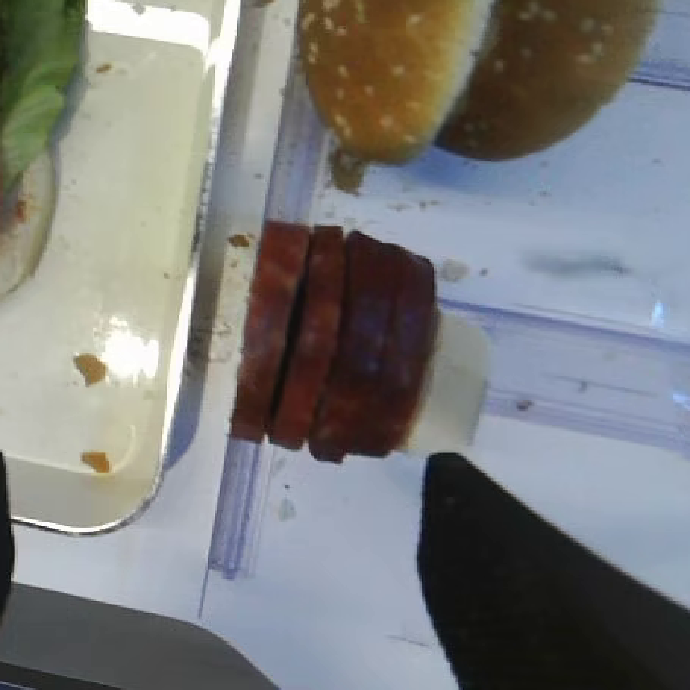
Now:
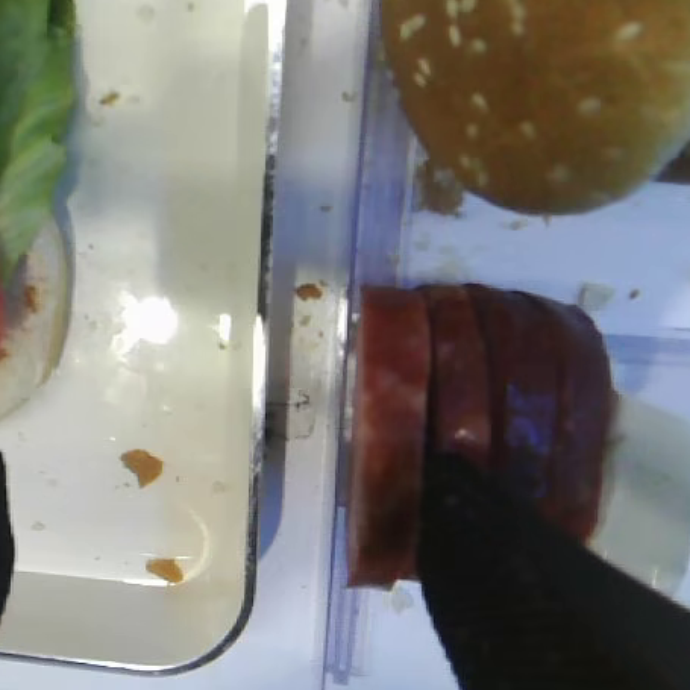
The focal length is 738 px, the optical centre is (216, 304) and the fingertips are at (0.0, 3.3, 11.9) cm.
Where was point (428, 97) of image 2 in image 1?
[316, 72]
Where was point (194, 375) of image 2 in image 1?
[141, 297]
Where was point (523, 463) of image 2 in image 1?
[362, 344]
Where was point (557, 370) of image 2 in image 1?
[395, 284]
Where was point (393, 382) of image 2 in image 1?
[275, 270]
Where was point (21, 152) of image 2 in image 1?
[32, 92]
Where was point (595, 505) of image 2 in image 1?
[416, 390]
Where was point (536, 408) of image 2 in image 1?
[376, 307]
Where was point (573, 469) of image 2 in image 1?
[399, 355]
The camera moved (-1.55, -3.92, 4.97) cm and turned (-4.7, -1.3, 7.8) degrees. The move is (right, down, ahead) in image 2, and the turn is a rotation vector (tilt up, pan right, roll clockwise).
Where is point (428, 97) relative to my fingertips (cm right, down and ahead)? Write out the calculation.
Match in image 1: (316, 72)
Lens distortion: small
With the camera's turn undone = (316, 72) rotated by (4.7, 1.3, -7.8) degrees = (299, -10)
Parallax in x = 299 - 428 = -129 px
Pixels from centre = 299 - 216 = 83 px
Depth = (focal length * move right - pixels from centre * move ahead) / parallax = (738 * (-1.55) - 83 * 4.97) / (-129) = (-1143.9 - 412.51) / (-129) = -1556.41 / (-129) = 12.1 cm
Right of the camera = (x - centre x) * depth / focal length = (428 - 216) * 12.1 / 738 = 3.5 cm
Down from the camera = (y - centre y) * depth / focal length = (97 - 304) * 12.1 / 738 = -3.4 cm
From the fingertips = (right, down, depth) - fingertips = (3.5, -3.4, 12.1) - (0.0, 3.3, 11.9) = (3.5, -6.7, 0.2) cm
Would closing now pinch that exact spot? no
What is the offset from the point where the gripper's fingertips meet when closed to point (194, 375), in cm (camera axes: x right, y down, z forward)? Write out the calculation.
Match in image 1: (141, 297)
Lens distortion: small
With the camera's turn undone = (141, 297) rotated by (4.7, 1.3, -7.8) degrees = (153, 246)
Parallax in y = 246 - 375 = -129 px
Pixels from centre = 246 - 304 = -58 px
Depth = (focal length * move down - pixels from centre * move ahead) / parallax = (738 * (-3.92) - (-58) * 4.97) / (-129) = (-2892.96 - (-288.26)) / (-129) = -2604.7 / (-129) = 20.2 cm
Right of the camera = (x - centre x) * depth / focal length = (194 - 216) * 20.2 / 738 = -0.6 cm
Down from the camera = (y - centre y) * depth / focal length = (375 - 304) * 20.2 / 738 = 1.9 cm
From the fingertips = (right, down, depth) - fingertips = (-0.6, 1.9, 20.2) - (0.0, 3.3, 11.9) = (-0.6, -1.4, 8.3) cm
Would closing now pinch that exact spot? no
